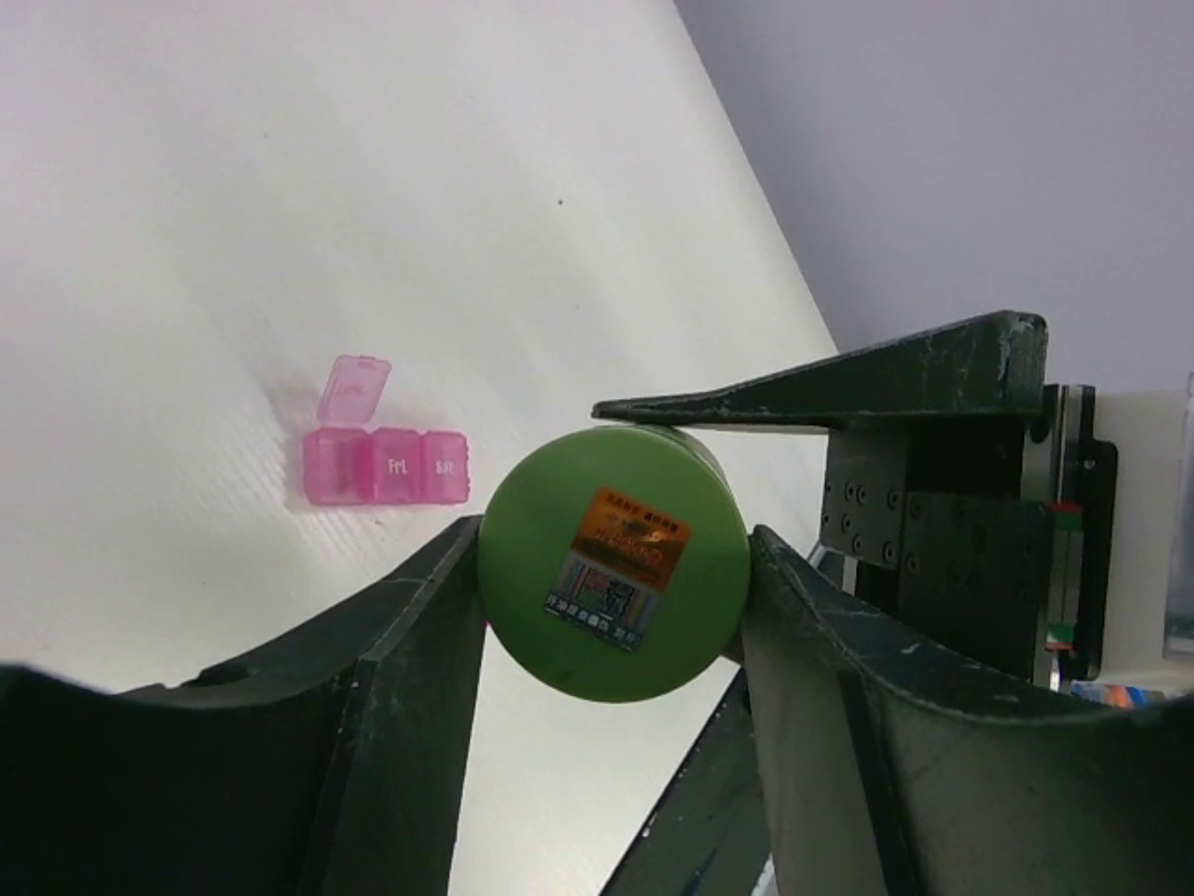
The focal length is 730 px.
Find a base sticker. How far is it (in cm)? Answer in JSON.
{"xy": [627, 546], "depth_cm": 12.6}
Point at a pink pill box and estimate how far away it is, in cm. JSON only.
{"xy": [355, 467], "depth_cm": 36.9}
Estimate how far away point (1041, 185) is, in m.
0.613
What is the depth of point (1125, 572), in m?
0.145
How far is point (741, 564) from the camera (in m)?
0.125
